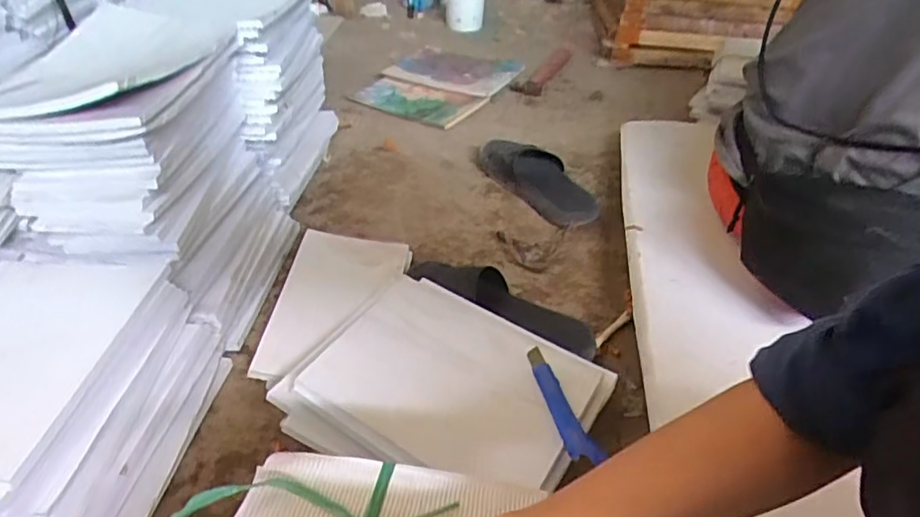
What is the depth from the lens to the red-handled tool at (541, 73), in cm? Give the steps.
Opposite edges: (516, 92), (570, 49)
Real size parallel to the image plane ≈ 17.9 cm
Apparent size = √((570 − 516)² + (92 − 49)²) = 69 px
Focal length ≈ 600 px
Distance = focal length × real size / apparent size = 600 × 17.9 / 69 = 155.7 cm
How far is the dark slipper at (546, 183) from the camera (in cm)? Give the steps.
Opposite edges: (489, 141), (593, 220)
Real size parallel to the image plane ≈ 24.1 cm
Apparent size = √((593 − 489)² + (220 − 141)²) = 131 px
Distance = focal length × real size / apparent size = 600 × 24.1 / 131 = 110.4 cm
